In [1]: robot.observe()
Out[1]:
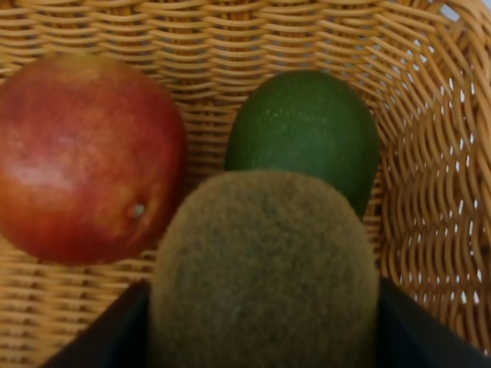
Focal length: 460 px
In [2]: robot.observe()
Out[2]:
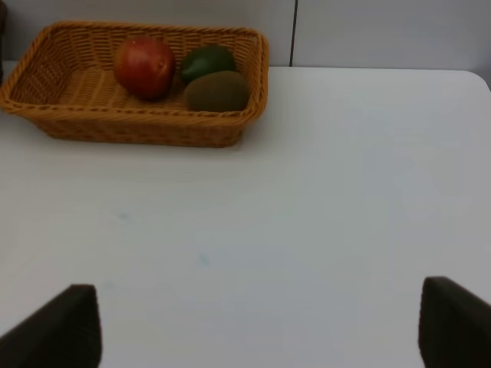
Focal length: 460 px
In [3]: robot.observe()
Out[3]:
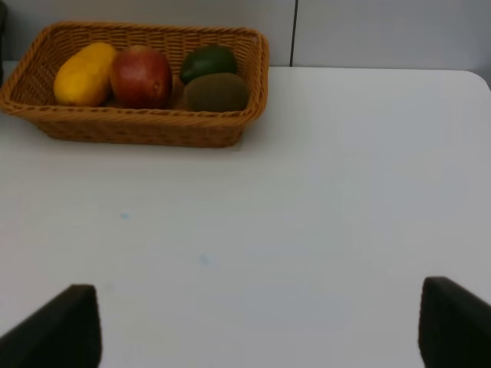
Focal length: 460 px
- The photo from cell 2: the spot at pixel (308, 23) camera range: 634 millimeters
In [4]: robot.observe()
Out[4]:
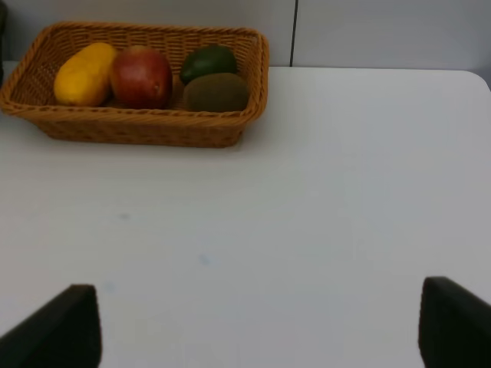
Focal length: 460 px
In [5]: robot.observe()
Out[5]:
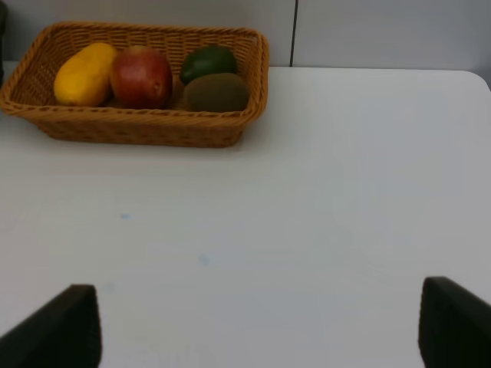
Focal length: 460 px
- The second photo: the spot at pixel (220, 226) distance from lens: 470 millimeters
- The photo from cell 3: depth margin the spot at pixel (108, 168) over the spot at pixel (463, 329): 423 millimeters
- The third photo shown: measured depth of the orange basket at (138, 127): 516 millimeters
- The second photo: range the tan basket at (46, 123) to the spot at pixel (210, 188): 198 millimeters
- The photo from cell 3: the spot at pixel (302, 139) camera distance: 566 millimeters
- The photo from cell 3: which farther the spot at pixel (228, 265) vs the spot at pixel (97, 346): The spot at pixel (228, 265)
